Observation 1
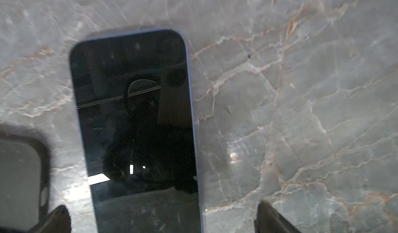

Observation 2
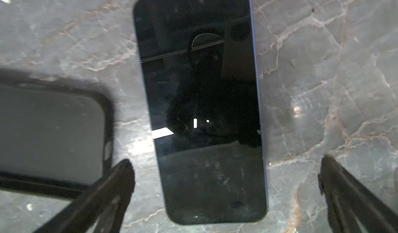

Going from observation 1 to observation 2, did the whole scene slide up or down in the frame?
up
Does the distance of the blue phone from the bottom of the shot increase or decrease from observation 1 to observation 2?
increase
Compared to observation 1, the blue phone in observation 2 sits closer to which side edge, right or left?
right
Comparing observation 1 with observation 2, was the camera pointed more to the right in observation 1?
yes
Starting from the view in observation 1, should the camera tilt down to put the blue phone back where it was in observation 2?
yes
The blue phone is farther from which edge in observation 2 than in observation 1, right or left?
left
